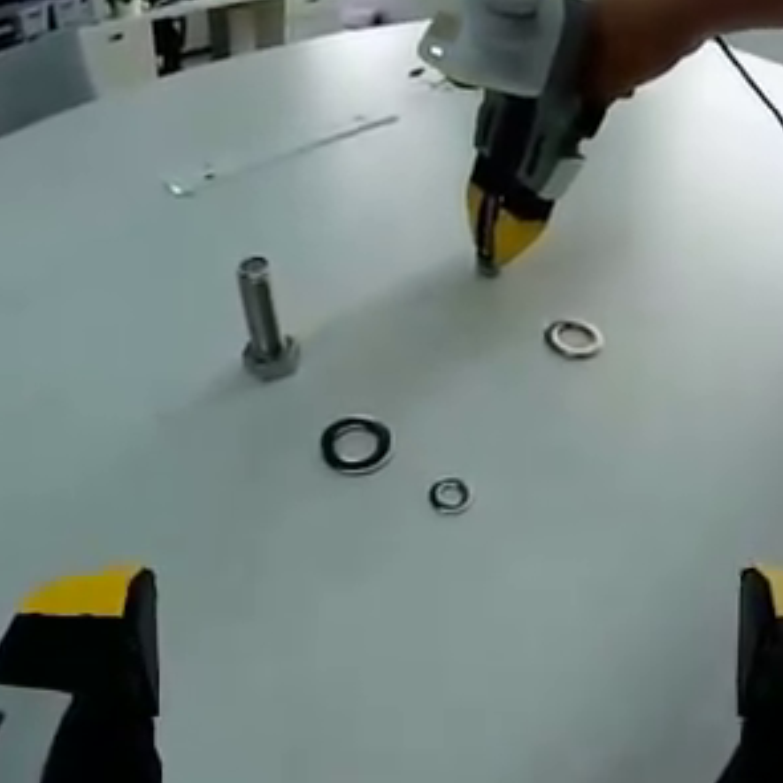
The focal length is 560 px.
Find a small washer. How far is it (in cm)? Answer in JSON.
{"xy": [356, 426], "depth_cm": 27.7}
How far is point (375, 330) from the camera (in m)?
0.34
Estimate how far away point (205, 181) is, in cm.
51.7
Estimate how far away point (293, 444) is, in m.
0.27
